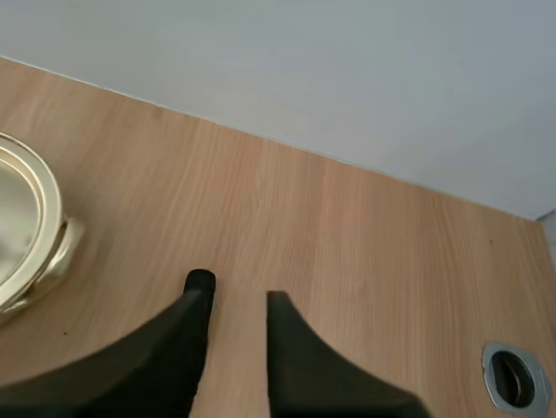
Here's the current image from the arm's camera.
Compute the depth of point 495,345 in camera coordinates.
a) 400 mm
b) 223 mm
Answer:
a
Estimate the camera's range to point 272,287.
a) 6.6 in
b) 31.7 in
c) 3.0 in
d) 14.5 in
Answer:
d
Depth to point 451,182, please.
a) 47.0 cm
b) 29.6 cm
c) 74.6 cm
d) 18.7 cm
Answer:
a
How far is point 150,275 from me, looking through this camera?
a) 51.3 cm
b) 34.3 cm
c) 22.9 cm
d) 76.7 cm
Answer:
b
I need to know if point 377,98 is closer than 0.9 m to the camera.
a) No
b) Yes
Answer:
b
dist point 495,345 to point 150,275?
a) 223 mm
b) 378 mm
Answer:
b
